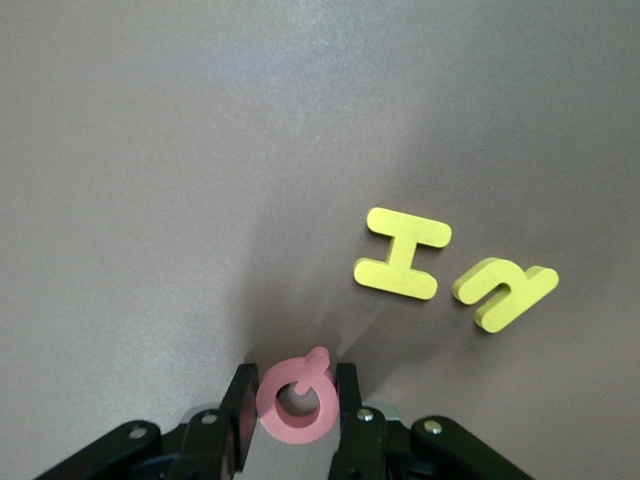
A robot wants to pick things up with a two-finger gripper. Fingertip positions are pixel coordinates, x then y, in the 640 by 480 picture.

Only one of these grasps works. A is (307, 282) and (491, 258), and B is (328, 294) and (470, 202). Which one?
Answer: B

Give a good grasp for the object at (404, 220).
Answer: [[311, 289], [490, 212]]

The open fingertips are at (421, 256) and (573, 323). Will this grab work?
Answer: No

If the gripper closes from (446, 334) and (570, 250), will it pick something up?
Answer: Yes

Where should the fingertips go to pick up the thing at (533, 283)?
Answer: [[428, 346], [586, 231]]

